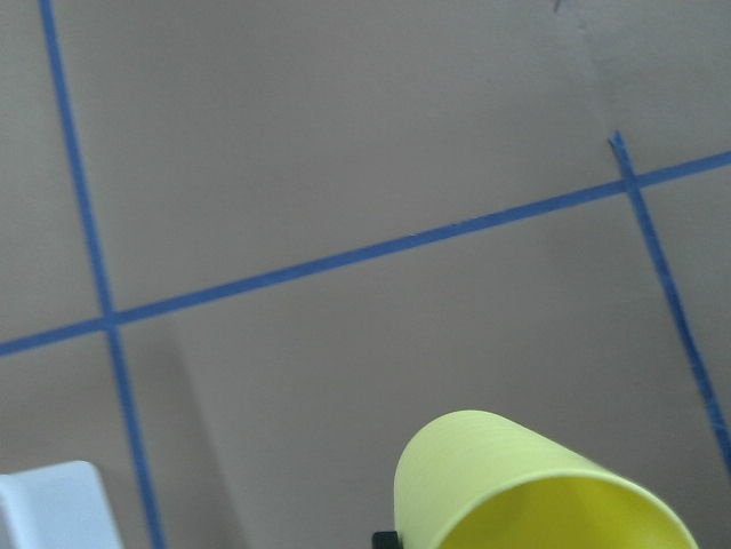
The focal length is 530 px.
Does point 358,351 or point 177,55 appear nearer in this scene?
point 358,351

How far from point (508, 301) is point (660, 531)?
227mm

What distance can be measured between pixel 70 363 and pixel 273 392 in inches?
6.00

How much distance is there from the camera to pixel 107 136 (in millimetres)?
414

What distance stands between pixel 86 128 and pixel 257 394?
0.247 metres

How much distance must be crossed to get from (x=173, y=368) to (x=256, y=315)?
72 mm

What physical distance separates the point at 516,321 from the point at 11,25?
46.5cm

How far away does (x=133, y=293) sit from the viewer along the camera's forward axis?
15.61 inches

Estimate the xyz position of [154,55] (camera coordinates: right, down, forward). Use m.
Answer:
(-0.168, -0.177, 0.422)

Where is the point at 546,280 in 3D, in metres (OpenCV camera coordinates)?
(0.132, 0.002, 0.389)

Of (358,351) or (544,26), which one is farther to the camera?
(544,26)

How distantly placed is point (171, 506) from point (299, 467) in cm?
9.4

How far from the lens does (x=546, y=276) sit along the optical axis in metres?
0.389

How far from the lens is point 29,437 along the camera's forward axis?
15.11 inches

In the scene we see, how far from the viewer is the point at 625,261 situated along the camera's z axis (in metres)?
0.389

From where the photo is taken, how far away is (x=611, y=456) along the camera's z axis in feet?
1.215

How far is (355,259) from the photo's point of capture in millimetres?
396

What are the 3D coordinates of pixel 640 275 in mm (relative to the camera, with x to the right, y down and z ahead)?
(200, -2, 387)

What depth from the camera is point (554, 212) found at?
0.396 metres

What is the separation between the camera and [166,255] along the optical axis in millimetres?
400

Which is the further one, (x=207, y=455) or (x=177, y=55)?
(x=177, y=55)
